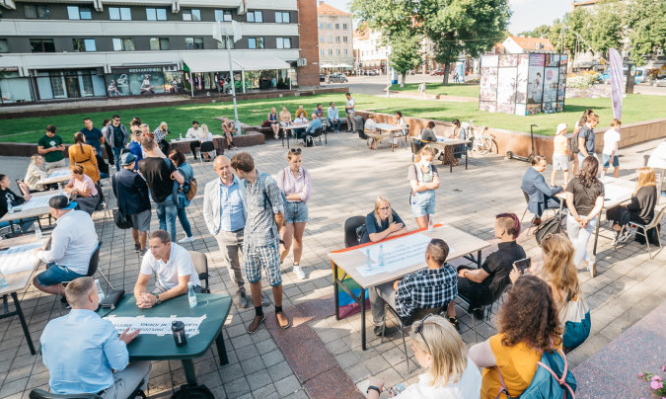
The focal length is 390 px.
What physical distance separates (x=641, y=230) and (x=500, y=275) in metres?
4.12

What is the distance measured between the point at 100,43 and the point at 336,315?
1606 inches

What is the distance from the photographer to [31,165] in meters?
9.93

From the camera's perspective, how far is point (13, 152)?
17059 mm

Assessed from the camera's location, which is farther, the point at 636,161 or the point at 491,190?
the point at 636,161

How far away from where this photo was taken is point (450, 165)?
1224cm

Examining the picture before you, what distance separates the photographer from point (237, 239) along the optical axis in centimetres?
526

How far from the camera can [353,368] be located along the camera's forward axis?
429 centimetres

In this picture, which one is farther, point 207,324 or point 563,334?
point 207,324

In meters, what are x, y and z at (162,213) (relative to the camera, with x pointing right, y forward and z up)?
(-3.11, 7.32, -0.24)

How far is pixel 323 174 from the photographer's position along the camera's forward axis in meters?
12.1

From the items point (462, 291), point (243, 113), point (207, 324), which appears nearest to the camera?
point (207, 324)

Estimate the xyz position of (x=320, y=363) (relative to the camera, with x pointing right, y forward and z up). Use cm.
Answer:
(-13, 439, -179)

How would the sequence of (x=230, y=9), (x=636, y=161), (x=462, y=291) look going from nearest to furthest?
1. (x=462, y=291)
2. (x=636, y=161)
3. (x=230, y=9)

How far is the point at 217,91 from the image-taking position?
41494 mm

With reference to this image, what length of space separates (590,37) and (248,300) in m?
59.9

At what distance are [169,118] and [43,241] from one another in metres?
19.7

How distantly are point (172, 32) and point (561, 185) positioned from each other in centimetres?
3918

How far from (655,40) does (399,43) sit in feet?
103

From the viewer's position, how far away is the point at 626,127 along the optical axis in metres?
13.8

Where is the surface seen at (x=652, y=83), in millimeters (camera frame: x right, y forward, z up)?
(39332, 45285, 14299)

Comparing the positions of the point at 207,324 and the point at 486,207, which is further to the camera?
the point at 486,207

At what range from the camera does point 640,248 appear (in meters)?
6.64
